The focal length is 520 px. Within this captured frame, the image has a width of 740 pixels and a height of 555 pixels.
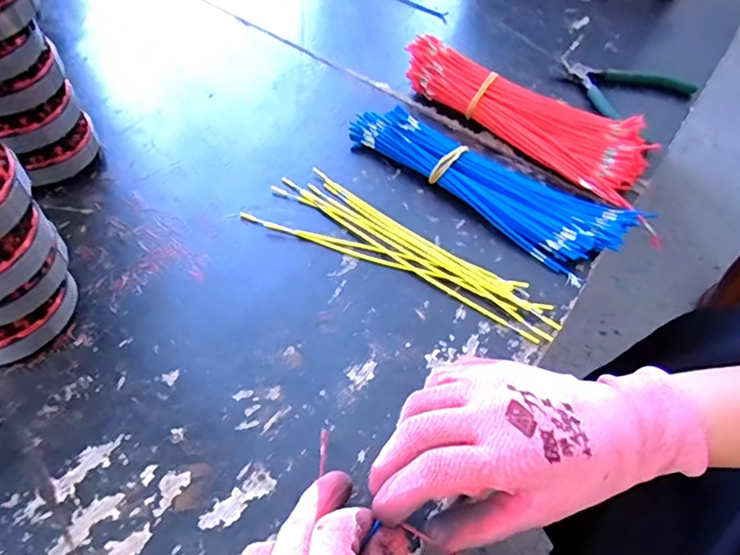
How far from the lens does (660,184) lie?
114.7 centimetres

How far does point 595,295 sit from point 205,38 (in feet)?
2.887

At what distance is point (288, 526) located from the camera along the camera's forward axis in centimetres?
24.4

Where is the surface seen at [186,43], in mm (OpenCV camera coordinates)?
(-201, -257, 572)

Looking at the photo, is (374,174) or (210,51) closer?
(374,174)

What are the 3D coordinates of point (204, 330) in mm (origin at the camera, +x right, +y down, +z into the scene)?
(-119, 38, 375)

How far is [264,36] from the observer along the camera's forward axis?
23.11 inches

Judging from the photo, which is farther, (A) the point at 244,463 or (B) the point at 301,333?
(B) the point at 301,333

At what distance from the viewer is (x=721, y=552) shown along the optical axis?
1.228 feet

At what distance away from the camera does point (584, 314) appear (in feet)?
3.455

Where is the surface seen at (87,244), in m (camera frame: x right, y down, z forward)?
(-0.225, -0.026, 0.414)

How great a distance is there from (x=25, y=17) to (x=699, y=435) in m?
0.483

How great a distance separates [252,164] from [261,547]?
330 millimetres

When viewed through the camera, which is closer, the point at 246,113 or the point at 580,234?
the point at 580,234

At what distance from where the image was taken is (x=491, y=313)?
1.287ft

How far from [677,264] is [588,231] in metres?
0.866

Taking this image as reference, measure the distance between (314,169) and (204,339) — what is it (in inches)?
7.34

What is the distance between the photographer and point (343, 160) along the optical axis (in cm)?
48.5

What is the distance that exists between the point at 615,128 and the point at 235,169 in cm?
35.1

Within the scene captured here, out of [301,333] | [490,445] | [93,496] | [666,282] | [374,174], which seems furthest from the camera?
[666,282]

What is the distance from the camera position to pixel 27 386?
0.343 meters

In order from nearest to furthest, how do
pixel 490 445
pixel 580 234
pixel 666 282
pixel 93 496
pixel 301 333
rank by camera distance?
pixel 490 445
pixel 93 496
pixel 301 333
pixel 580 234
pixel 666 282

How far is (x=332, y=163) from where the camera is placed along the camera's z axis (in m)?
0.480
